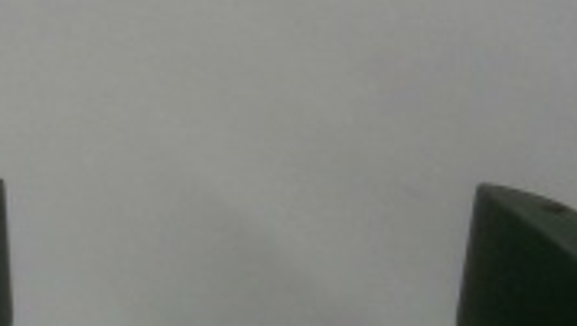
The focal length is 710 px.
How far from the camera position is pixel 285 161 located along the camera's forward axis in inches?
7.86

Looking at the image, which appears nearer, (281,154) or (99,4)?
(281,154)

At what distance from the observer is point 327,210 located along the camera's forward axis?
0.19 m

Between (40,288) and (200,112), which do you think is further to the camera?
(200,112)

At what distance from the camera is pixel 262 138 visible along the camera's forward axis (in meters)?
0.20

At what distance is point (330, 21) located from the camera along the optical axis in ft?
0.74

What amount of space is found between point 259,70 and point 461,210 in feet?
0.23

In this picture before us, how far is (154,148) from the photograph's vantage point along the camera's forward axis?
0.658 ft

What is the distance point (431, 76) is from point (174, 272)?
9.5 centimetres

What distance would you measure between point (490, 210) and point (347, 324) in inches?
3.40

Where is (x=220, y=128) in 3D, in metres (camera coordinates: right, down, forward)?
(-0.020, -0.010, 0.205)

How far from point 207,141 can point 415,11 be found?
78mm

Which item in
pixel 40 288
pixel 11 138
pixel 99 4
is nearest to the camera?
pixel 40 288

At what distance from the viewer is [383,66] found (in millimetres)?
217

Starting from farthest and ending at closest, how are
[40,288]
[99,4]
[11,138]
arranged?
[99,4] → [11,138] → [40,288]

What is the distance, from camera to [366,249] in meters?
0.19

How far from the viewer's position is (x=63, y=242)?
0.18 meters

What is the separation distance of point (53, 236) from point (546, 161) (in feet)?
0.44

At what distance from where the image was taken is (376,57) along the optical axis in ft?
0.72

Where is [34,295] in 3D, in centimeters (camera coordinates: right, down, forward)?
(-6.6, 3.5, 17.7)

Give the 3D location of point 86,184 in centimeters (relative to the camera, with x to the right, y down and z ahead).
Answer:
(-5.7, 0.6, 19.4)

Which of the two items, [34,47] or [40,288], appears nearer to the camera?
[40,288]

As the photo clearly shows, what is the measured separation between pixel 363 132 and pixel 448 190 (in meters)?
0.03
